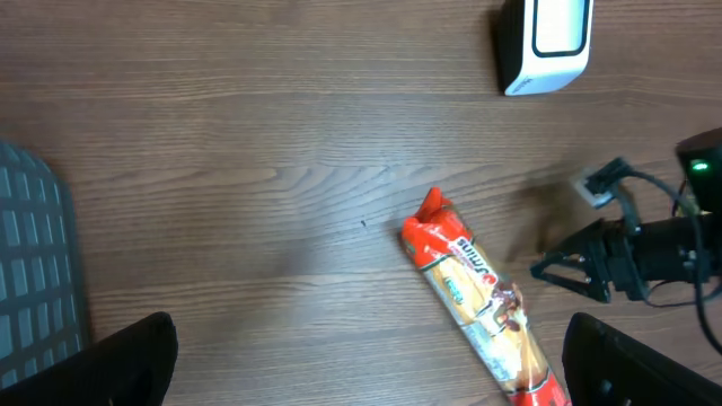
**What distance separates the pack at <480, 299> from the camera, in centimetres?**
38.8 cm

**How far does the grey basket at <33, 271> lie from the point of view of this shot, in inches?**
10.9 in

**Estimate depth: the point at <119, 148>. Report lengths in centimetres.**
39.4 cm

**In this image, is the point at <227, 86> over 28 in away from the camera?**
nope

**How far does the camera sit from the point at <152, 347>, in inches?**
3.2 in

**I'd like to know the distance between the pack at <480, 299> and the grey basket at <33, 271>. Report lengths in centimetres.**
39.5 cm

